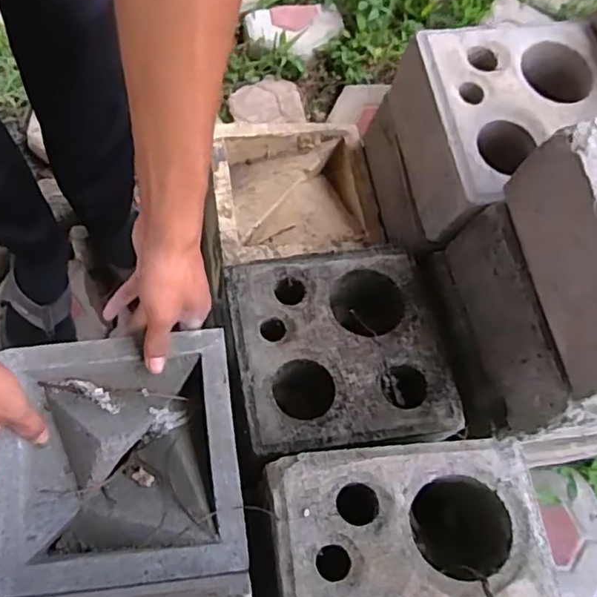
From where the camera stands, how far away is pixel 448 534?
54.6cm

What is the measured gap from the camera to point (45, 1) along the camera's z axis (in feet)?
1.57

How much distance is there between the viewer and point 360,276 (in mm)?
638

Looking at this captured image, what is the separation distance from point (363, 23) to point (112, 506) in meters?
1.06

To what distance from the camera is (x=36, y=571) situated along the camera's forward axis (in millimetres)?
432

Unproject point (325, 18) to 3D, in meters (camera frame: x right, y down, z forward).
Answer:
(0.050, -0.578, 1.245)

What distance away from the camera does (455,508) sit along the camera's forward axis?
1.788 feet

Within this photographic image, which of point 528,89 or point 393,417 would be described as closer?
point 393,417

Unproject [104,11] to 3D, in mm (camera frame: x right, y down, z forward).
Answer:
(-170, -251, 504)

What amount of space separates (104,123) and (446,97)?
1.140 ft

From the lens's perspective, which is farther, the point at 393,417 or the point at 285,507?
the point at 393,417

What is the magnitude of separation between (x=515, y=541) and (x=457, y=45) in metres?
0.46

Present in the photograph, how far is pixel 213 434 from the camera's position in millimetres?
484

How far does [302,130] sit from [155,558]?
0.54 m

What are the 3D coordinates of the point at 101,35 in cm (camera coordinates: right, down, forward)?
(-18.0, -23.8, 52.1)

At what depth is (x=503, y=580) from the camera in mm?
445

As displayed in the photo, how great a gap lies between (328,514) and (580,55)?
52.7 cm

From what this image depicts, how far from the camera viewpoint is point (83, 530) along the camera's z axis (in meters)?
0.49

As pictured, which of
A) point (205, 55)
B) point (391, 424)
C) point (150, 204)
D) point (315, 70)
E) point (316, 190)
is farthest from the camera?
point (315, 70)

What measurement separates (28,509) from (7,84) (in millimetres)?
921

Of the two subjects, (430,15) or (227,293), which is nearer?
(227,293)

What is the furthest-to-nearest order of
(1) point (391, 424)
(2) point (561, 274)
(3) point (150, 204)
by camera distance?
(1) point (391, 424), (2) point (561, 274), (3) point (150, 204)

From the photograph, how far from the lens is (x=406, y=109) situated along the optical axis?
653 millimetres
